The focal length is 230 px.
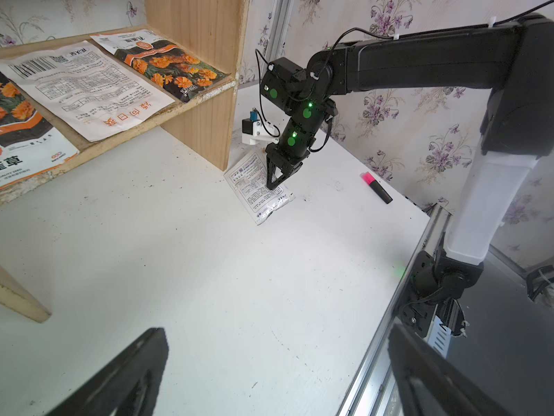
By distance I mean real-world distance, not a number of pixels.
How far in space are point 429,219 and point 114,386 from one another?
78.6cm

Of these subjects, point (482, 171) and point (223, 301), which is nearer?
point (482, 171)

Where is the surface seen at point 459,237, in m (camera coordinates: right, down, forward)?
(0.298, 0.044, 0.376)

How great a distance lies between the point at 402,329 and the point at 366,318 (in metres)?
0.419

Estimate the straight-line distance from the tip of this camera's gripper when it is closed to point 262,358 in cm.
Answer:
32.6

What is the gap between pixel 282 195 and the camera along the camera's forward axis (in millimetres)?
565

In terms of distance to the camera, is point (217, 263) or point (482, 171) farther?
point (217, 263)

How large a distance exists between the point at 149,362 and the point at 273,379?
34.2 cm

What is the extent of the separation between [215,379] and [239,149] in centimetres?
47.0

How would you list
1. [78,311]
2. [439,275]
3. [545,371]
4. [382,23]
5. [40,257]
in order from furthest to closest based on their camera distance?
1. [382,23]
2. [545,371]
3. [439,275]
4. [40,257]
5. [78,311]

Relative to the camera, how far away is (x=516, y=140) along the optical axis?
267 mm

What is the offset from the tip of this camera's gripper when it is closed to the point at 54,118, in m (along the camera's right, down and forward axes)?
(-0.239, -0.139, 0.154)

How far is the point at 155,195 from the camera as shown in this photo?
1.565 feet

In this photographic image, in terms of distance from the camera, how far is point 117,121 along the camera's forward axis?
26.6 cm

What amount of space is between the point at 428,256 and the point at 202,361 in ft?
1.805

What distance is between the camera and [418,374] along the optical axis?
3.12 inches

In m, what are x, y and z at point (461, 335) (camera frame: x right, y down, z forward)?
(0.388, 0.249, 0.488)

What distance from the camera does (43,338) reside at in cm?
31.4

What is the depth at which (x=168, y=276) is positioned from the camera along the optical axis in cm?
39.8

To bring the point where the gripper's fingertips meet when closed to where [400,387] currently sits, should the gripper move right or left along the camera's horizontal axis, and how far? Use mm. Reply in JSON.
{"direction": "right", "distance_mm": 46}

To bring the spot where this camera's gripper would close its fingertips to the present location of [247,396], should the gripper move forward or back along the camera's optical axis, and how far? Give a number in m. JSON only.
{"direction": "forward", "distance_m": 0.244}

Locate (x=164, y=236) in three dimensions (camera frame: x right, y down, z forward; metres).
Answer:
(-0.209, 0.049, 0.435)

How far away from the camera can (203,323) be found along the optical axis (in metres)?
0.375

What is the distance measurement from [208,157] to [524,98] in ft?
1.741

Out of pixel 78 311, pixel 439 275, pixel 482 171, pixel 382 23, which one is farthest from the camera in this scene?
pixel 382 23

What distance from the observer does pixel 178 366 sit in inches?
13.26
